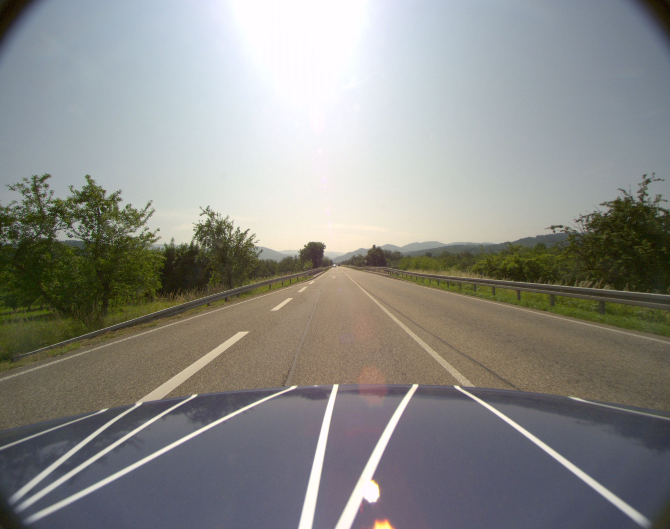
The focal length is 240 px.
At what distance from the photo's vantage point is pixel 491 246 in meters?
21.5

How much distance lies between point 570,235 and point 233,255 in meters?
21.8

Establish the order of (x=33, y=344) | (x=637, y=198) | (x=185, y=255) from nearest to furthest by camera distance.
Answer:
(x=33, y=344) < (x=637, y=198) < (x=185, y=255)

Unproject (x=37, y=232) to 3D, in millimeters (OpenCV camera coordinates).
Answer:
(-9762, -1128, 7684)

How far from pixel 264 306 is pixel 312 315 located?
10.0ft

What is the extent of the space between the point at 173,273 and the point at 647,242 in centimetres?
4671

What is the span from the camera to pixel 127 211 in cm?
885

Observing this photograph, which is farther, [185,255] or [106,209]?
[185,255]

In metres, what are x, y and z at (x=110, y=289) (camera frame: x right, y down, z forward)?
(-9.65, 0.95, 10.06)

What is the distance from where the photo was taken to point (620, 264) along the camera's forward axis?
11.3 meters

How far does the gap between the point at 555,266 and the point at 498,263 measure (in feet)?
14.7

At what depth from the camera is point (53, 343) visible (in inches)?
262

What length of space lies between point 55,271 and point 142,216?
9.88ft

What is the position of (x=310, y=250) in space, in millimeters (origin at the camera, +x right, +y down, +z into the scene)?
(-8070, -5425, 74790)

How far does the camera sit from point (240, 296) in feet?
50.2

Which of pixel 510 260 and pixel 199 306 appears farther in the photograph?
pixel 510 260

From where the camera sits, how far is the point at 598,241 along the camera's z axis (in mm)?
12383

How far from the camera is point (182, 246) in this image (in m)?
37.6

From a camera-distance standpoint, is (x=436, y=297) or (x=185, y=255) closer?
(x=436, y=297)

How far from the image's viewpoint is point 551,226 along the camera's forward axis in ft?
49.8

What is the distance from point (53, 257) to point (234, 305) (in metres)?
6.06

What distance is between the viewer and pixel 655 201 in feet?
36.2

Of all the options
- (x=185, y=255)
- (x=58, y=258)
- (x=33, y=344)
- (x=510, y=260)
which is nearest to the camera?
(x=33, y=344)
